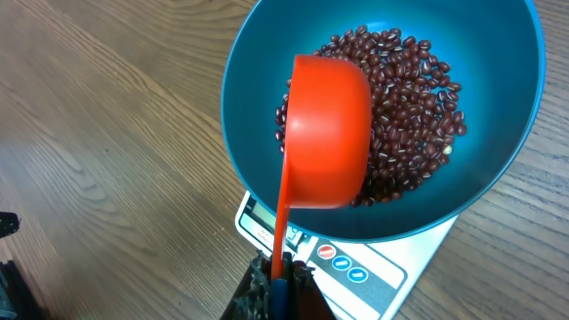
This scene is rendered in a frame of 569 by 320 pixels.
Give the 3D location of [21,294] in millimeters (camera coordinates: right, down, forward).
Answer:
(-380, 194, 458)

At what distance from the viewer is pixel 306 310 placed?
6.2cm

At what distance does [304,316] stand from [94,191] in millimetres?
446

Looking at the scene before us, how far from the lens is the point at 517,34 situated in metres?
0.140

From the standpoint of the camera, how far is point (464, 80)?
192 mm

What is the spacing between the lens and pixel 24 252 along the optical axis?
49.0 cm

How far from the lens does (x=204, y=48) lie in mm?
359

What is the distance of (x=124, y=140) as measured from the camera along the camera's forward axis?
1.334 feet

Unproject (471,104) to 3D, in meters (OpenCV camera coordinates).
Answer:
(0.112, -0.033, 0.187)

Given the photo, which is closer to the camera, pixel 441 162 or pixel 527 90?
pixel 527 90

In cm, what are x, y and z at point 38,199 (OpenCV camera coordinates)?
(-38.0, 6.1, 48.8)

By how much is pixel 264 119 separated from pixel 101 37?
0.369m

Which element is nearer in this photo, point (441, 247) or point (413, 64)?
point (413, 64)

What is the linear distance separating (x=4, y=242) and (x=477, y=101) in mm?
687

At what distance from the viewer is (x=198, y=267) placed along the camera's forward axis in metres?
0.328

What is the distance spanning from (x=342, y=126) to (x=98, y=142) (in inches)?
16.72

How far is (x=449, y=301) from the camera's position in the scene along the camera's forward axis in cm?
22.1

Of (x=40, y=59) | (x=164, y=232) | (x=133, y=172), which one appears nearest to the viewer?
(x=164, y=232)

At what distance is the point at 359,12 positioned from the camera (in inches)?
8.60

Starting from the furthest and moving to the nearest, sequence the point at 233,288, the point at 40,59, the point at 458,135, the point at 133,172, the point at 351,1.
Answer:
the point at 40,59, the point at 133,172, the point at 233,288, the point at 351,1, the point at 458,135

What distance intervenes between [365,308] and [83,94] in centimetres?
47.0

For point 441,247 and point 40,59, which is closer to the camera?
point 441,247

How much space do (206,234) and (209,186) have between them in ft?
0.162
